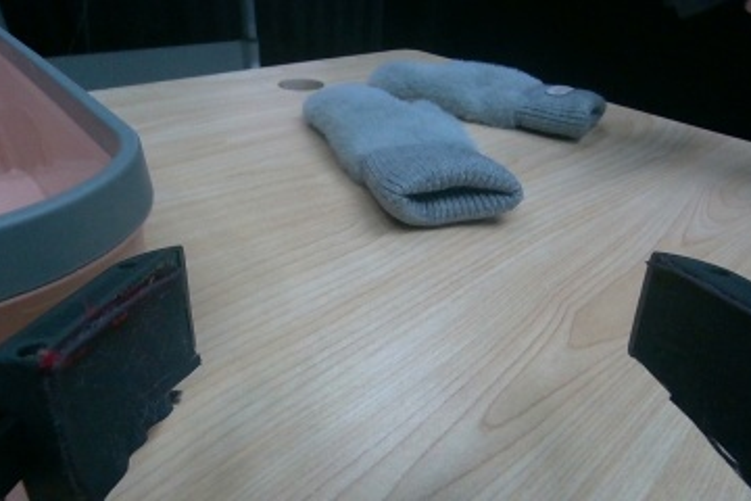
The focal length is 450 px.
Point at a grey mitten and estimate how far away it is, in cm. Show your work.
Pixel: (491, 94)
Edge pixels: (376, 70), (600, 118)
Size in pixels = sqrt((600 - 376)**2 + (118 - 70)**2) = 229 px
Actual size ~ 21.5 cm
Distance from the camera = focal length * actual size / size in pixels = 450 * 21.5 / 229 = 42.2 cm
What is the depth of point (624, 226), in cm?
27.4
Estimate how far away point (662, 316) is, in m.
0.08
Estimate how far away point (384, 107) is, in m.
0.34
